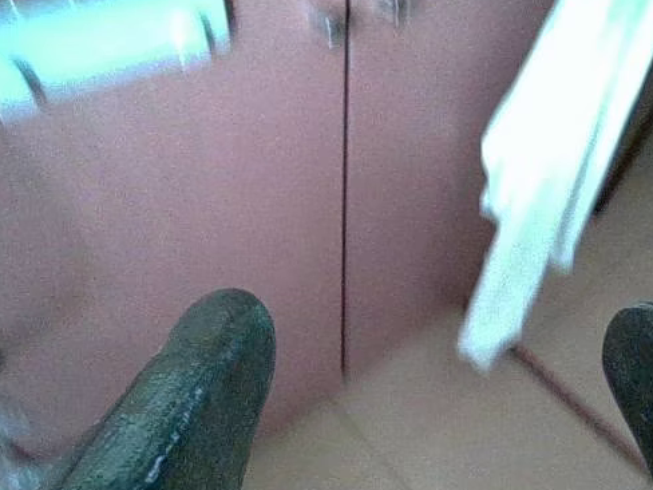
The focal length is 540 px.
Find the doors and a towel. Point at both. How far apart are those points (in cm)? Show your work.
Doors: pixel (285, 186), depth ≈ 45.8 cm
Towel: pixel (565, 161), depth ≈ 54.0 cm
Gap in the image plane ≈ 26.3 cm
Depth gap = 54.0 − 45.8 = 8.2 cm
Distance = √(gap in the image plane² + depth gap²) = √(26.3² + 8.2²) = 27.5 cm
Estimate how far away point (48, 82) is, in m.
0.277
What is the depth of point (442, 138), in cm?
57.1
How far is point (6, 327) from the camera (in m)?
0.359
